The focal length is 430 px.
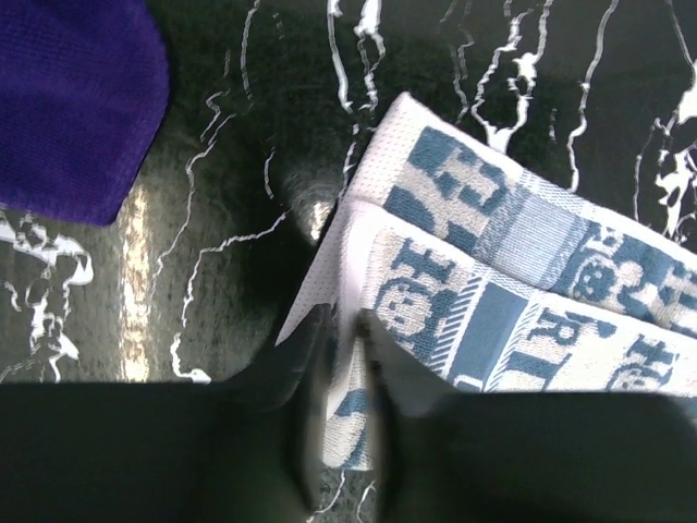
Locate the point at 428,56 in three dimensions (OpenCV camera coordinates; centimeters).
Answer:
(2.8, -7.5, 15.2)

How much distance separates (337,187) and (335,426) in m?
0.098

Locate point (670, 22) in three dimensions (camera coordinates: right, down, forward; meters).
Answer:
(0.131, -0.100, 0.173)

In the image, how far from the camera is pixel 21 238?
0.442 ft

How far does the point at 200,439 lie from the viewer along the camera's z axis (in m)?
0.032

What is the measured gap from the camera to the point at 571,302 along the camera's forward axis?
7.47 inches

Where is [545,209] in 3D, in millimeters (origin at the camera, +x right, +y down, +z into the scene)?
(82, -23, 177)

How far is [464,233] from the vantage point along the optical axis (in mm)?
170

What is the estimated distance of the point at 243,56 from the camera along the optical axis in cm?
13.7

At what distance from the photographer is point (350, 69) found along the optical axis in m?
0.146

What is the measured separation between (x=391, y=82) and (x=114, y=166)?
97 mm

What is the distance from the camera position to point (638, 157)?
0.187m

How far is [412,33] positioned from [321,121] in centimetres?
4.4

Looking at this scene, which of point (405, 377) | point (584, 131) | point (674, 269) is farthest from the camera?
point (674, 269)

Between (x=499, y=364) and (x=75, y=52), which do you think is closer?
(x=75, y=52)

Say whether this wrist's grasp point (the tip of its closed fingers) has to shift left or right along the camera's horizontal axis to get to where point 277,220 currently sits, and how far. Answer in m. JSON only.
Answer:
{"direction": "left", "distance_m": 0.024}

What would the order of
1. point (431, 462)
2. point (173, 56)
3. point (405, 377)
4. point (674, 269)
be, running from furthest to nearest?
1. point (674, 269)
2. point (173, 56)
3. point (405, 377)
4. point (431, 462)

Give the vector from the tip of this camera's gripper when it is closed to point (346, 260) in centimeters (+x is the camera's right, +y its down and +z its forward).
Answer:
(0.1, -2.1, 0.9)

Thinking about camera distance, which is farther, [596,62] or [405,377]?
[596,62]

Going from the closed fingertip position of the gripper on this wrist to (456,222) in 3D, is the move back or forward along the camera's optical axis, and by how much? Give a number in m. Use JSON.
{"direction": "forward", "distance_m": 0.019}

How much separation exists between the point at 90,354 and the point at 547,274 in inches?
7.25

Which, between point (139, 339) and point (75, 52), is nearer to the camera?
point (75, 52)

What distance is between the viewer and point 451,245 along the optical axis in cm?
16.9

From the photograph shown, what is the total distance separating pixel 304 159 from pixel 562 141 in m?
0.108

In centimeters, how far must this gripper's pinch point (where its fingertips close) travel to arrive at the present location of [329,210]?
4.1

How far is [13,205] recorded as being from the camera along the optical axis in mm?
124

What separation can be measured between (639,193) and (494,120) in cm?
8.4
